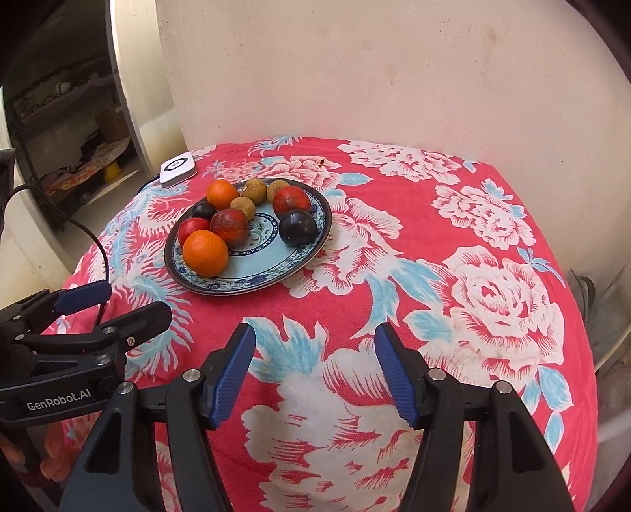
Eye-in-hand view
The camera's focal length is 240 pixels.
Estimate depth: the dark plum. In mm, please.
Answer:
The camera is 174 millimeters from the dark plum.
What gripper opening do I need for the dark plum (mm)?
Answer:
The dark plum: about 28 millimeters.
